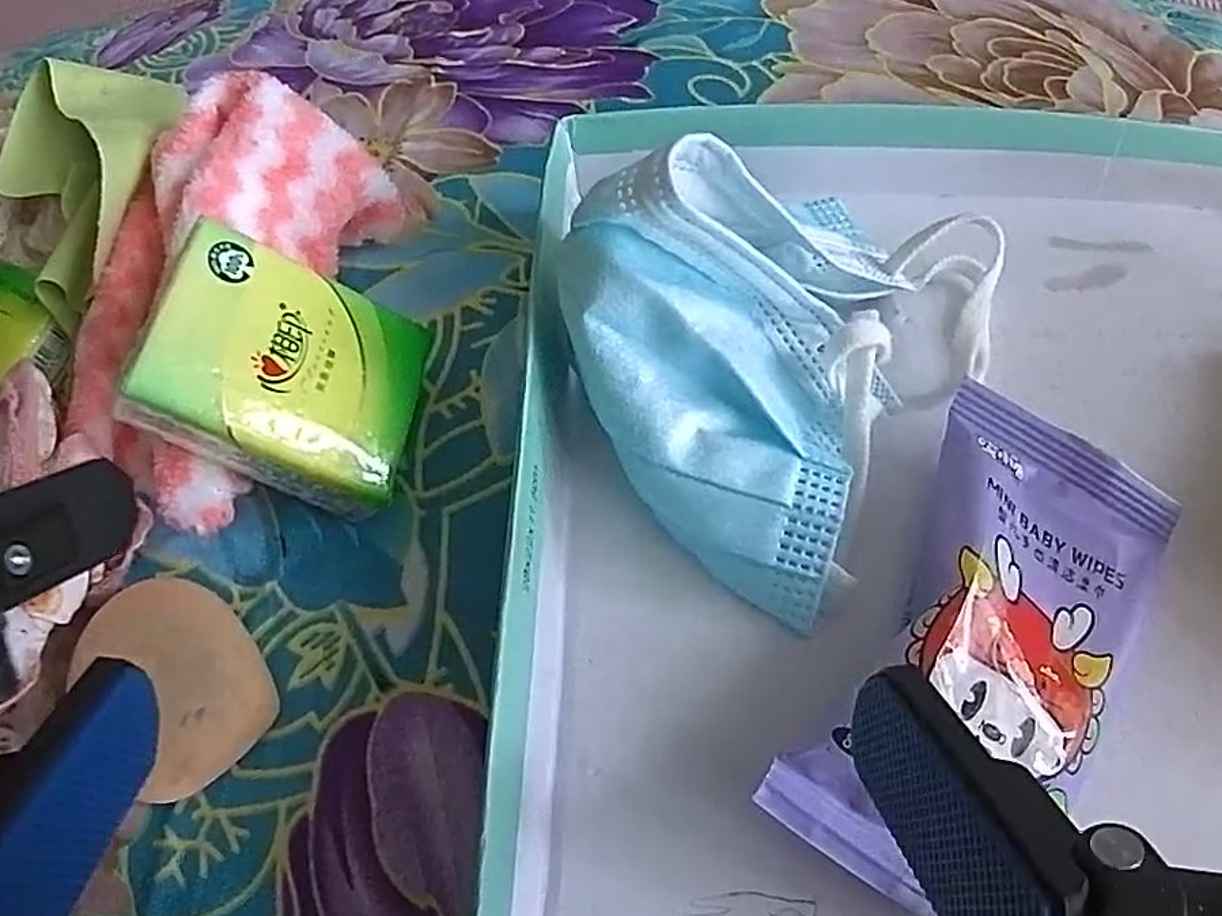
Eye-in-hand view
Query: Which direction, right or left in the image, do you nudge the pleated blue face mask to move it nearer the green tissue pack?
1: left
2: right
Result: 1
Query: Suppose a camera move to centre the green cloth at (86,127) is too large. Which side of centre will the green cloth at (86,127) end up on, left or right?
1: left
2: right
Result: 2
Query: A person facing the same way as the camera: which side of the green tissue pack is the pleated blue face mask on for them, left or right?
1: right
2: left
Result: 1
